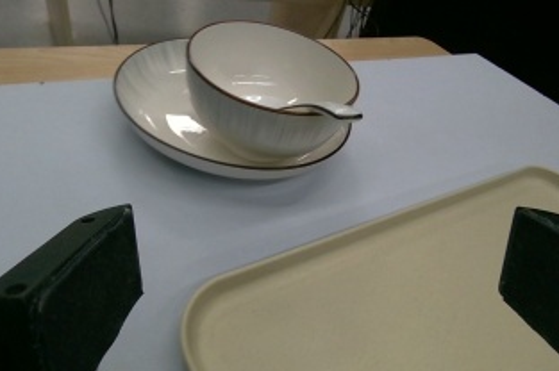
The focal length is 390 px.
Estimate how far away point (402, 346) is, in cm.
21.1
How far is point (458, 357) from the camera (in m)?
0.214
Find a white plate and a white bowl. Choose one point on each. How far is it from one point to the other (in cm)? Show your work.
White plate: pixel (152, 97), depth ~ 30.1 cm
White bowl: pixel (259, 68), depth ~ 29.5 cm
Offset across the image ~ 8.6 cm
Depth offset = 30.1 - 29.5 = 0.6 cm
Total distance = sqrt(offset across the image**2 + depth offset**2) = sqrt(8.6**2 + 0.6**2) = 8.6 cm
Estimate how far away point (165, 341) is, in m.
0.186
